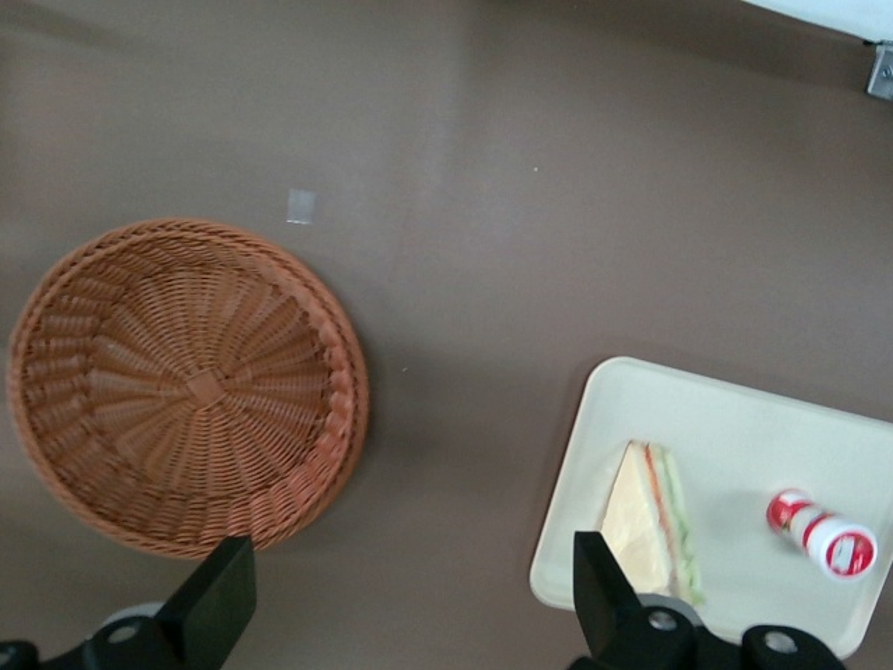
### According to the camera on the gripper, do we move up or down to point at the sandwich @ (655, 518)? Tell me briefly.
Head down to aim at the sandwich @ (655, 518).

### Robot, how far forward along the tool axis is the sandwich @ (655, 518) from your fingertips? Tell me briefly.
About 30.1 cm.

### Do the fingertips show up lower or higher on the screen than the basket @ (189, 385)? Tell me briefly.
The fingertips are lower in the picture.

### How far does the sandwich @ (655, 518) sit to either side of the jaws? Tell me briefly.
Roughly 19.9 cm right for the sandwich @ (655, 518).

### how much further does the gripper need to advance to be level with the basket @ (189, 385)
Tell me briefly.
The basket @ (189, 385): 32.8 cm.

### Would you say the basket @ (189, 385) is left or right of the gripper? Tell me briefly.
Confirmed: left.

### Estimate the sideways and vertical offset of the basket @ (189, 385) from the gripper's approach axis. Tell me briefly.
Move 22.5 cm left and 4.1 cm down.

